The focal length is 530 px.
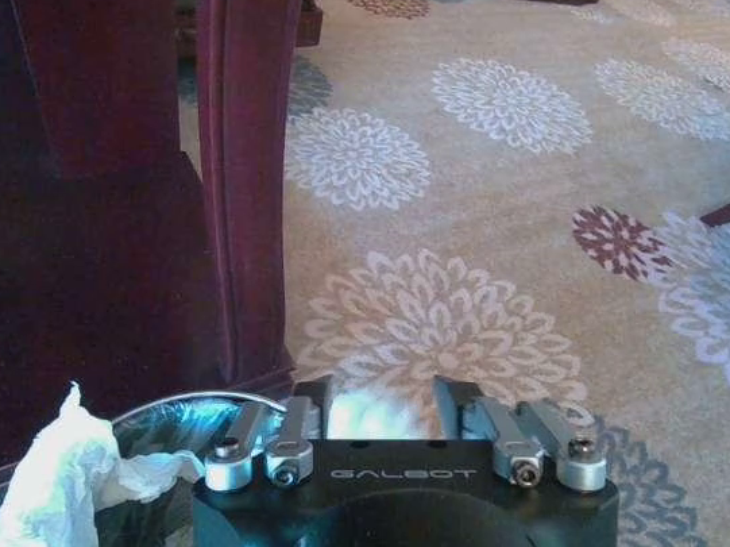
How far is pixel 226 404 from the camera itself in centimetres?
39.6

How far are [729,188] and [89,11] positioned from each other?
1.413 metres

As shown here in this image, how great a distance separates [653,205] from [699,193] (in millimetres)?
176

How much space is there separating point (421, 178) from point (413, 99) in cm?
31.8

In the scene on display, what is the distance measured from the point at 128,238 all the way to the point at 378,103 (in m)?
0.714

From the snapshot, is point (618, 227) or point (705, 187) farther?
point (705, 187)

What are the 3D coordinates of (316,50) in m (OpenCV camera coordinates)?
(-0.125, -0.576, 1.353)

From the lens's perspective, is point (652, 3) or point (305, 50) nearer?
point (305, 50)

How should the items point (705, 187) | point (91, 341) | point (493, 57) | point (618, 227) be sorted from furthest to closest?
point (493, 57), point (705, 187), point (618, 227), point (91, 341)

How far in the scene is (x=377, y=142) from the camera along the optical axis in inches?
44.32

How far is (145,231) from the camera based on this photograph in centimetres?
74.5

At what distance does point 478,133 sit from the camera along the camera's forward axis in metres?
1.236

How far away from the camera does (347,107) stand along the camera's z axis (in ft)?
3.936

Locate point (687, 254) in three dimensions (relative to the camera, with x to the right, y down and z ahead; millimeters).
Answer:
(661, -39, 1079)

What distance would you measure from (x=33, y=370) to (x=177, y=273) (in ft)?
0.674

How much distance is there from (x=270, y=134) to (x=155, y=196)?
41.1cm

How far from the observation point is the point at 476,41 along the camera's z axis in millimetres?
1601

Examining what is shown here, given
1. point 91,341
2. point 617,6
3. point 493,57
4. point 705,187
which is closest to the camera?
point 91,341

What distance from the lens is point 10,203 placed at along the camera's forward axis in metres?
0.719

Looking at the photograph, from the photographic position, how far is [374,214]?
96.8 cm

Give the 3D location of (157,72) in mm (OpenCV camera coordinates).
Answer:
(-288, -279, 722)

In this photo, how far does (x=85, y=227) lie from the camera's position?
2.376ft

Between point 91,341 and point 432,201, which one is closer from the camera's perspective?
point 91,341
